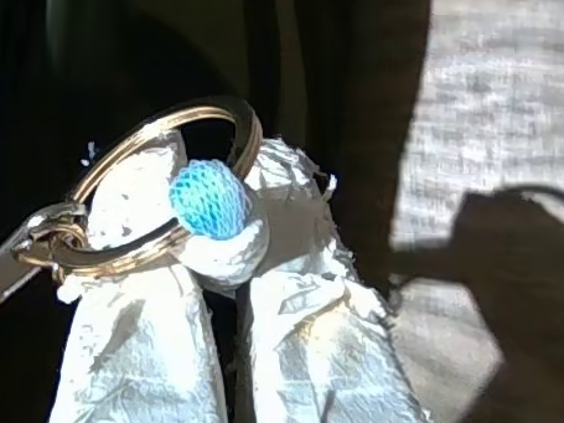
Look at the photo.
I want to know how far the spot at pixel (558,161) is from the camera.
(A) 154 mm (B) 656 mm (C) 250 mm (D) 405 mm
C
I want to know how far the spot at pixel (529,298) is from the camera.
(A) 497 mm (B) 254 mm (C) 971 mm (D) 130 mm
B
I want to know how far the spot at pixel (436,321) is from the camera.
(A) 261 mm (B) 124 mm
A
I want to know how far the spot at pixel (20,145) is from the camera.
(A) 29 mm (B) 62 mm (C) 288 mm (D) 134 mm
D
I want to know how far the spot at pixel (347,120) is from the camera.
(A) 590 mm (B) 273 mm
B
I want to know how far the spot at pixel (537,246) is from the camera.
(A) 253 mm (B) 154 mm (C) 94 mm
A
